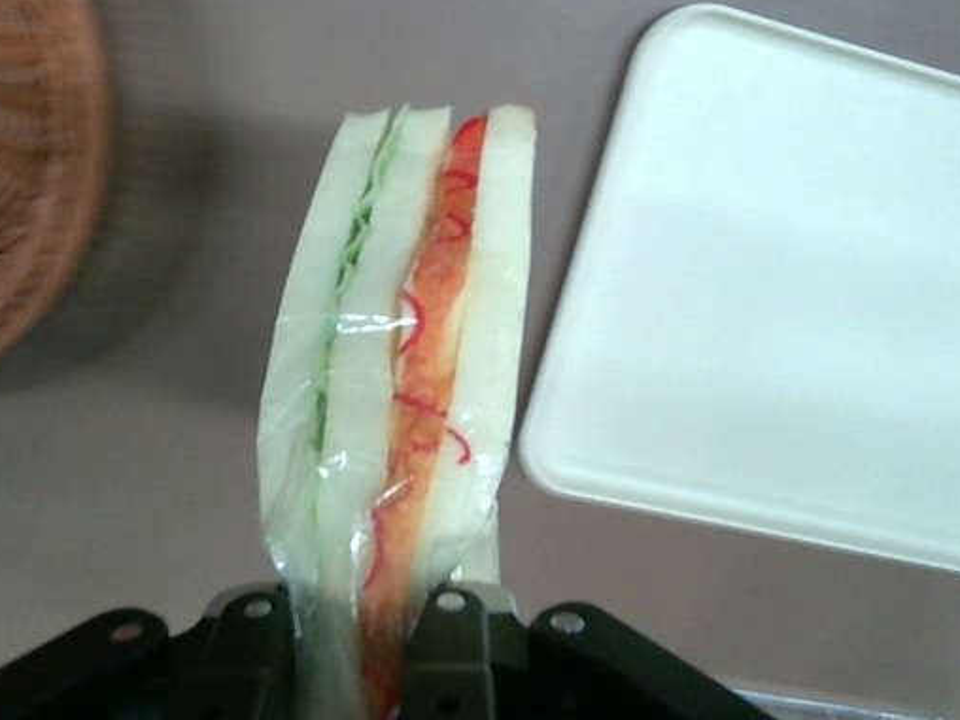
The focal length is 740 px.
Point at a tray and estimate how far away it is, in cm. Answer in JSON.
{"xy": [830, 325], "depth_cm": 39.8}
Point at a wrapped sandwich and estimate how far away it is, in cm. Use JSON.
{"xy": [407, 401], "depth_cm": 13.4}
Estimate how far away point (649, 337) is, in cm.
39.5
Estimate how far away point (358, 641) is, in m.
0.114
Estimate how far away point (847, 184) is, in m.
0.376
